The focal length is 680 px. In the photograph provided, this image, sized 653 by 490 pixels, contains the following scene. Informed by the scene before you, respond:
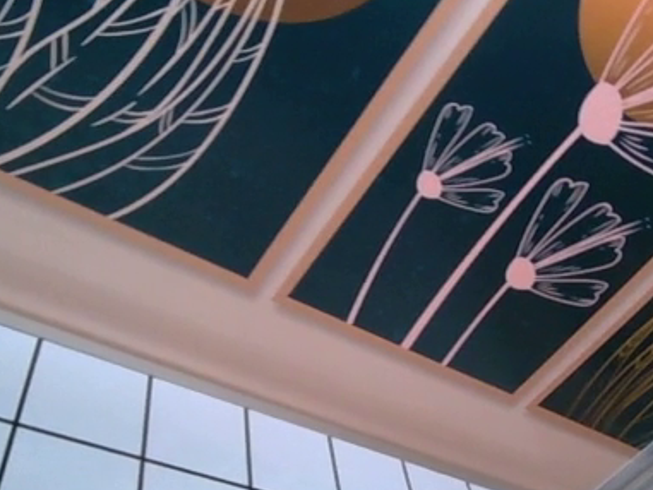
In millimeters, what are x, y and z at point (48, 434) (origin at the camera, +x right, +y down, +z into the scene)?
(-211, 144, 514)

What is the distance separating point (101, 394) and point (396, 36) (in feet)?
1.242

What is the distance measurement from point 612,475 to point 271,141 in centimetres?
67.5

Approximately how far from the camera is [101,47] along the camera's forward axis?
51.1 centimetres

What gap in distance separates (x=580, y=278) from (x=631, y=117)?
0.174 metres

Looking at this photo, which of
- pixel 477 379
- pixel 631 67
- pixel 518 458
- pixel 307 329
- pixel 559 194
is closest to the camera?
pixel 631 67

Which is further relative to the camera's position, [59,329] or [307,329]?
[307,329]

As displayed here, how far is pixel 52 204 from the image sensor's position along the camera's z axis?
1.864 feet

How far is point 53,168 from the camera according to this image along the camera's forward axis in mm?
553

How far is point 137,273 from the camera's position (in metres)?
0.613

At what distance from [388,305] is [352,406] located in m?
0.139

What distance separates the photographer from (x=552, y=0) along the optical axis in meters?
0.535

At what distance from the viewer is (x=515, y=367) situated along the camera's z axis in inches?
29.31

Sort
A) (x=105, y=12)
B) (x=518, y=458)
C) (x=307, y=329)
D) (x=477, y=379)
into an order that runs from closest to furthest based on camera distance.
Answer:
(x=105, y=12)
(x=307, y=329)
(x=477, y=379)
(x=518, y=458)

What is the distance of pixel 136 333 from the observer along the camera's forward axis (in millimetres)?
640

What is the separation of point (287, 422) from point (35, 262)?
0.918 ft

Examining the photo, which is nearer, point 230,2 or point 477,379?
point 230,2

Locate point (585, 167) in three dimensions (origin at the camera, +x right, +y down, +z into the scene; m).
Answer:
(0.237, -0.071, 0.617)

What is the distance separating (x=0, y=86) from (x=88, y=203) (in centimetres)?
10.6

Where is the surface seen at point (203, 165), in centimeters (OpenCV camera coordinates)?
(-10.0, -6.4, 56.9)

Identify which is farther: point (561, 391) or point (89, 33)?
point (561, 391)

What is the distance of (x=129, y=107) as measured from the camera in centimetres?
53.6

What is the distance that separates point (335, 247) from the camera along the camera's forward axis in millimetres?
627
